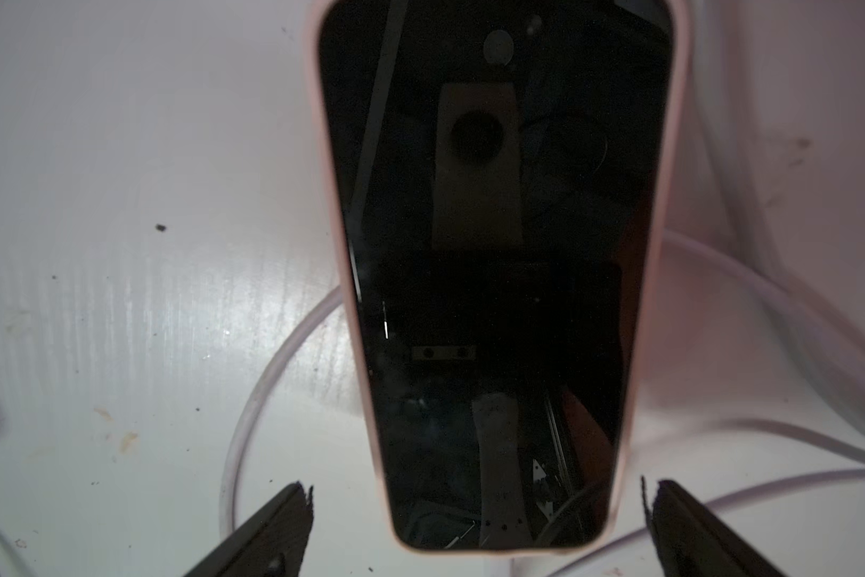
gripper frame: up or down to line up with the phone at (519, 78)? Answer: up
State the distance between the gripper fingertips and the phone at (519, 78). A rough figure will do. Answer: 10 centimetres
